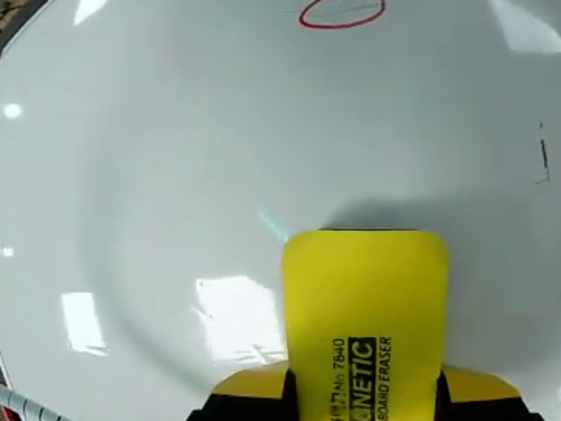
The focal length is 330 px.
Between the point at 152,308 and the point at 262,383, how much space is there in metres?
0.082

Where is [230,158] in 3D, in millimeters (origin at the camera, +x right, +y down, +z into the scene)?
(-21, -21, 133)

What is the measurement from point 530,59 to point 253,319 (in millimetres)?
162

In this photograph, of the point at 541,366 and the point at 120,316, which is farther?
the point at 120,316

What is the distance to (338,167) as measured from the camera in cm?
12.0

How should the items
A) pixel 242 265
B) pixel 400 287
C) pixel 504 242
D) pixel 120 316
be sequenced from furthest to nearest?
1. pixel 120 316
2. pixel 242 265
3. pixel 504 242
4. pixel 400 287

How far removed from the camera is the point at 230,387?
0.082 metres

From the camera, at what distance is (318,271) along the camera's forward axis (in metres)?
0.086

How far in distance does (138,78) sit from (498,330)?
20.6 centimetres

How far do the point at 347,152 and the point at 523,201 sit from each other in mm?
71

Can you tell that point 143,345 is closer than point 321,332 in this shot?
No

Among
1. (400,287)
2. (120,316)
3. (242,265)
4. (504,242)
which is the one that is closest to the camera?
(400,287)

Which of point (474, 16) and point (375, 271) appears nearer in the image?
point (375, 271)

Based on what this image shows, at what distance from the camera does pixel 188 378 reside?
5.39 inches

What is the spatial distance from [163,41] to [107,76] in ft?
0.139

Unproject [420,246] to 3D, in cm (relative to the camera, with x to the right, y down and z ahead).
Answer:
(3.6, 0.9, 7.9)

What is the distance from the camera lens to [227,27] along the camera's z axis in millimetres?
140

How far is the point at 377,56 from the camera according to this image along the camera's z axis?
118 millimetres

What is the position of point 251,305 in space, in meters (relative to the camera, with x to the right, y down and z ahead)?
(-0.013, 0.038, 0.128)

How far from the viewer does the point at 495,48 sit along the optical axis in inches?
4.05

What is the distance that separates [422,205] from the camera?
0.361 ft

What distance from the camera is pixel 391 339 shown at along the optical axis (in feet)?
0.258
